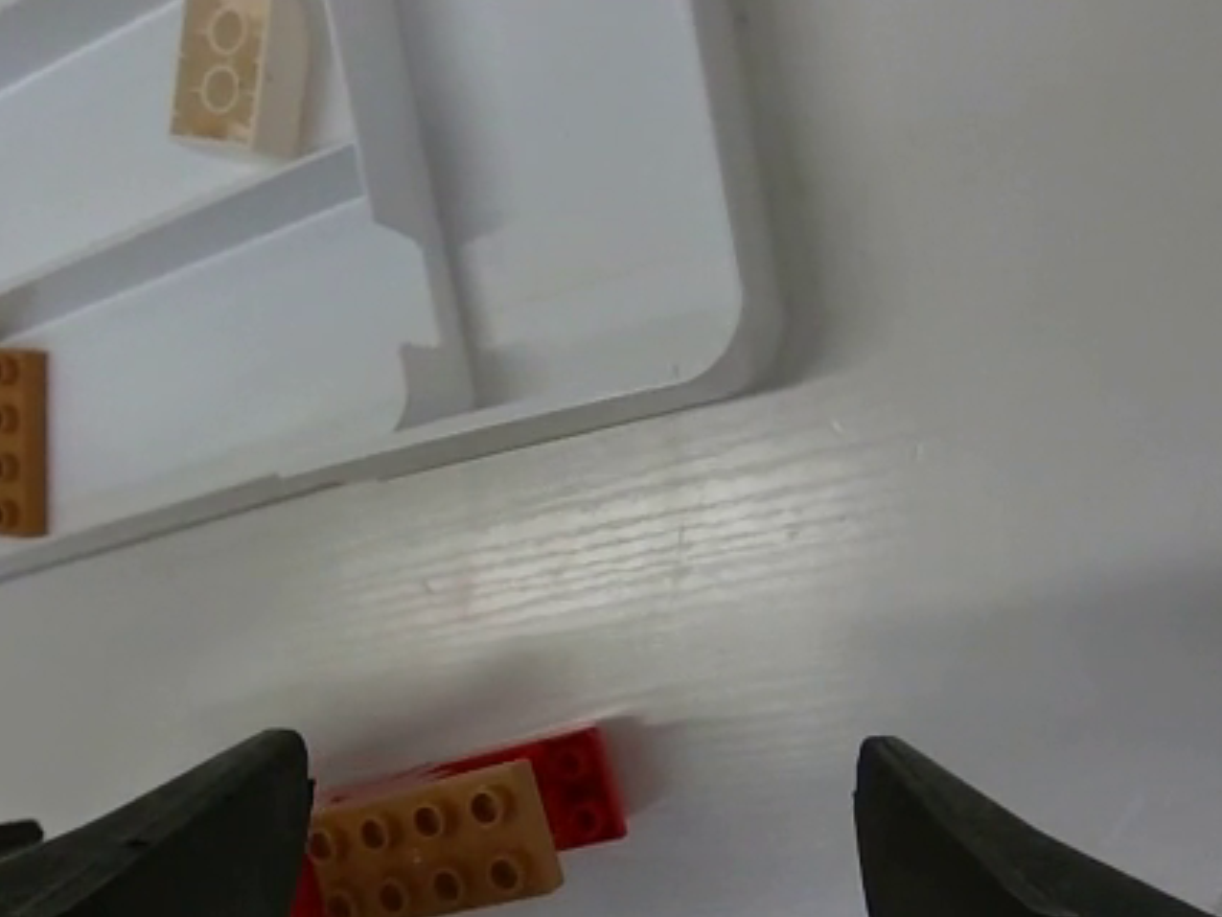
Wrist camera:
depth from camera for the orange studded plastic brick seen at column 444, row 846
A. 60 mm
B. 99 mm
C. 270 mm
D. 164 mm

C

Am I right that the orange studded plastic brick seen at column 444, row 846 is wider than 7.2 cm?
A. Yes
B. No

B

